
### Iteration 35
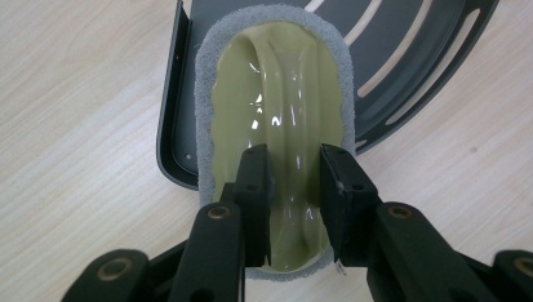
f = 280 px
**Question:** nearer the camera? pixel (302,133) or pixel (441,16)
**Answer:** Pixel (302,133)

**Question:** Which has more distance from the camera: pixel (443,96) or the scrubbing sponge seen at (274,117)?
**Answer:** Pixel (443,96)

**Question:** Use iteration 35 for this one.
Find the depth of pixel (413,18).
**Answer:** 23.3 centimetres


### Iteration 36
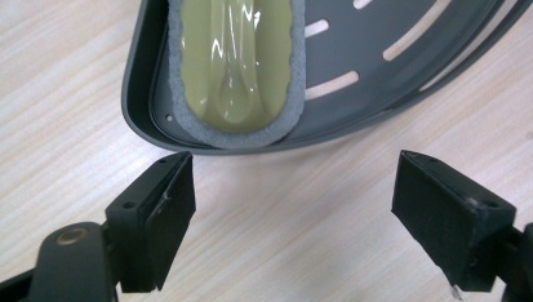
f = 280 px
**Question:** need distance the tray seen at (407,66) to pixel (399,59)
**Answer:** 0.7 centimetres

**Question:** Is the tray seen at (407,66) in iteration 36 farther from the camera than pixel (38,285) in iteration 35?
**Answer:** No

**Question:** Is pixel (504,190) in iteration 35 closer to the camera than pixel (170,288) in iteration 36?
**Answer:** No

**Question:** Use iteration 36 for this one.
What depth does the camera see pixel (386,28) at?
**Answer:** 19.1 centimetres

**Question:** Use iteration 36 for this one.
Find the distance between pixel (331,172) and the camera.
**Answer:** 19.4 centimetres

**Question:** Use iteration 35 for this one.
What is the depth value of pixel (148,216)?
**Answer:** 23.3 centimetres

